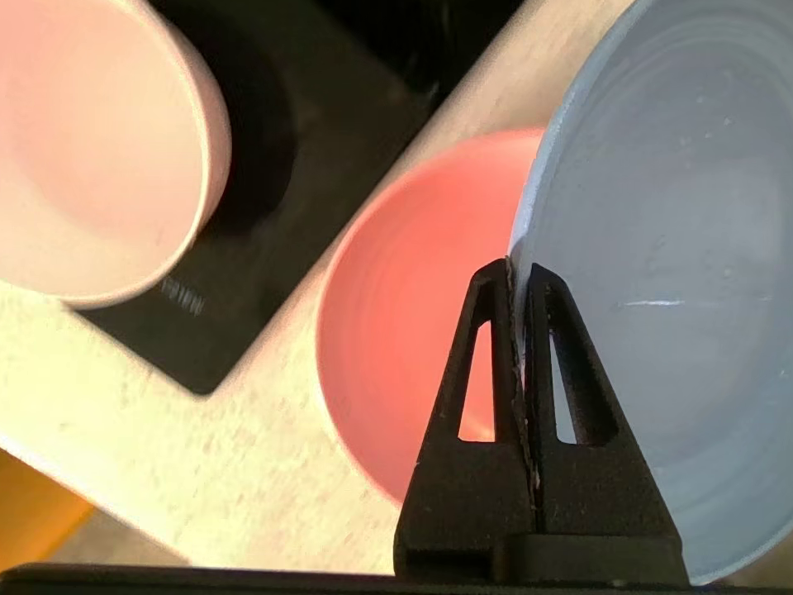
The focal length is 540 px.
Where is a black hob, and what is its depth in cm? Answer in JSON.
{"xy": [337, 71], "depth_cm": 22.5}
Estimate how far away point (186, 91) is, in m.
0.220
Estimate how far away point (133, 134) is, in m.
0.226
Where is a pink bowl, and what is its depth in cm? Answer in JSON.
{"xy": [429, 232], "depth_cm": 23.8}
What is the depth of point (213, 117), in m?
0.212
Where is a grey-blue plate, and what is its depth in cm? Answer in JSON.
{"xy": [719, 217], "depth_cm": 18.7}
